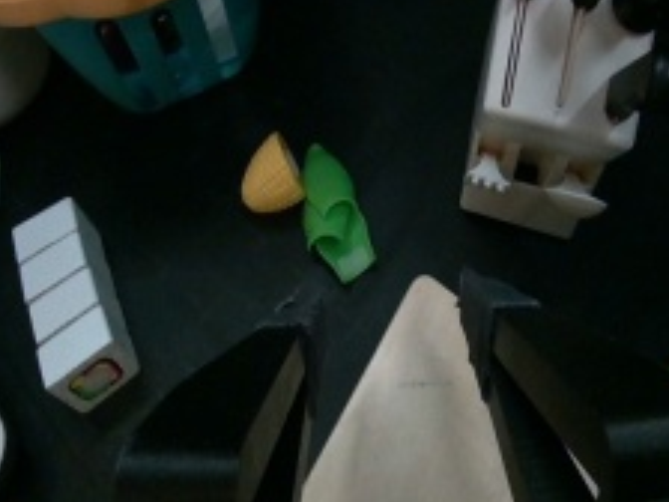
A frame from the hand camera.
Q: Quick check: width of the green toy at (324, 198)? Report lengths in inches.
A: Somewhere near 1.4 in.
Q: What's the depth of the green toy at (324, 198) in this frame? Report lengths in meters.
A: Somewhere near 0.300 m.
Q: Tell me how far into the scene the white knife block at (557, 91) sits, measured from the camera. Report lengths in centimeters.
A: The white knife block at (557, 91) sits about 21.9 cm away.
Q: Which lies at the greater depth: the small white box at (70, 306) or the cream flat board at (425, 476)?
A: Farther: the small white box
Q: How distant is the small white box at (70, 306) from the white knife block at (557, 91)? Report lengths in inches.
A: Around 10.7 in.
